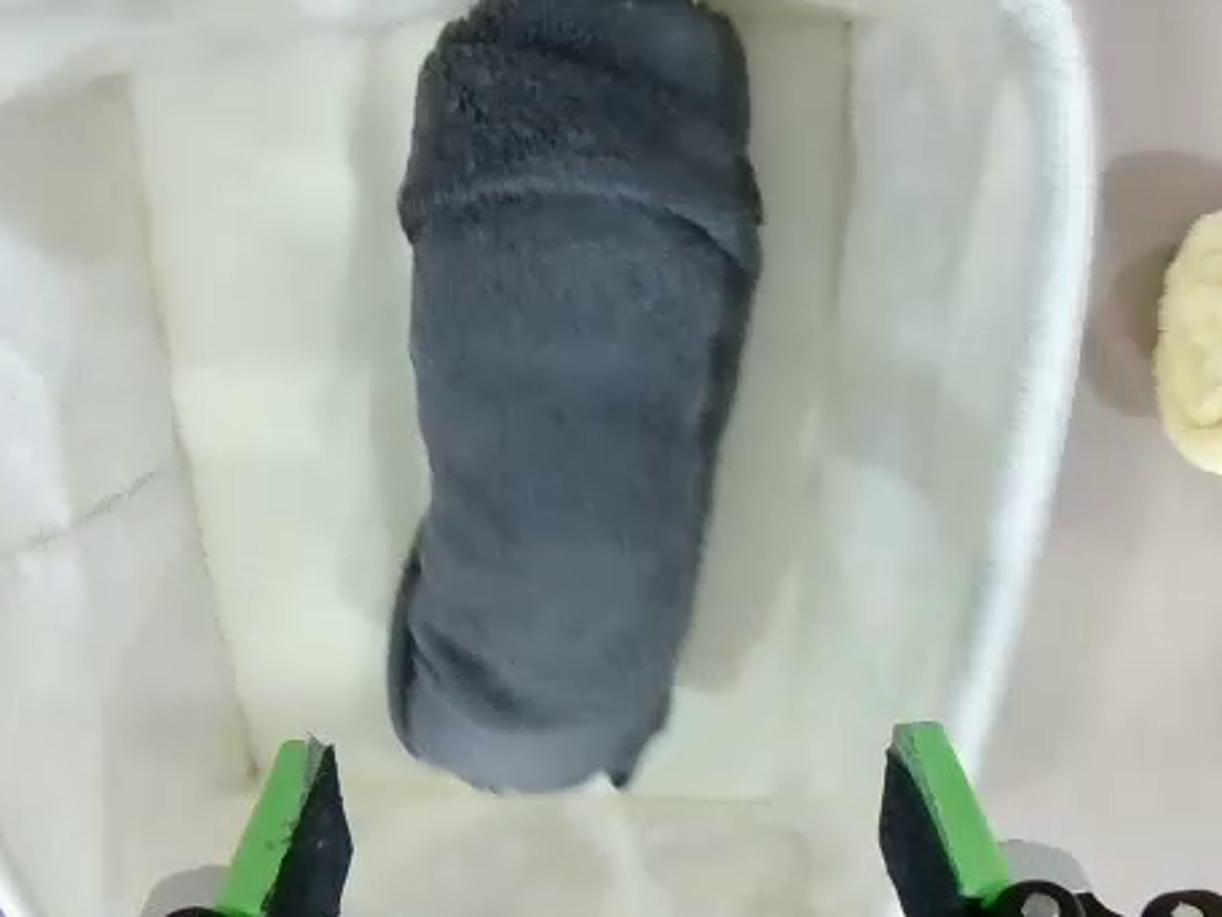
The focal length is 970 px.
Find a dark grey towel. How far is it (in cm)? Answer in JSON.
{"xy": [574, 336], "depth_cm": 19.2}
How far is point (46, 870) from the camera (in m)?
0.21
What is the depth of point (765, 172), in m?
0.24
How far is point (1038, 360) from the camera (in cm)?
12.5
